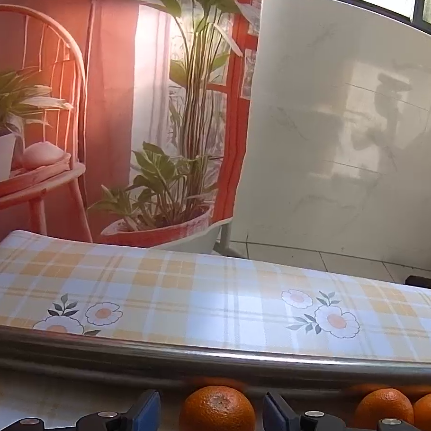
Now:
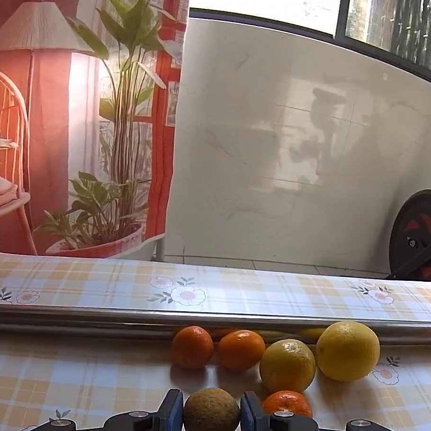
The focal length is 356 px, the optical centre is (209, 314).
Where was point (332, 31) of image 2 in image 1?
[410, 14]
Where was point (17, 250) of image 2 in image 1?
[67, 233]
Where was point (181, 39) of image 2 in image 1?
[259, 4]
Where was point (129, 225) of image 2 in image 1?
[197, 207]
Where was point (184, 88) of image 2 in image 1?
[260, 60]
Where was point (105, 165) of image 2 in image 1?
[173, 136]
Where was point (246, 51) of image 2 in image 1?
[324, 26]
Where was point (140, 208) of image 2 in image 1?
[209, 188]
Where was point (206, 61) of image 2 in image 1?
[281, 33]
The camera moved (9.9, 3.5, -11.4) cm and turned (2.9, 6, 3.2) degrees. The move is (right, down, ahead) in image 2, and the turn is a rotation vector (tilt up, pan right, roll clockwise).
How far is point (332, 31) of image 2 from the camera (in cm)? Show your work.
Same point in image 1: (410, 14)
Lens distortion: too large to triangulate
Estimated depth ≈ 106.4 cm
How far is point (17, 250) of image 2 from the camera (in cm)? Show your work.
Same point in image 1: (67, 233)
Lens distortion: too large to triangulate
Estimated depth ≈ 78.7 cm
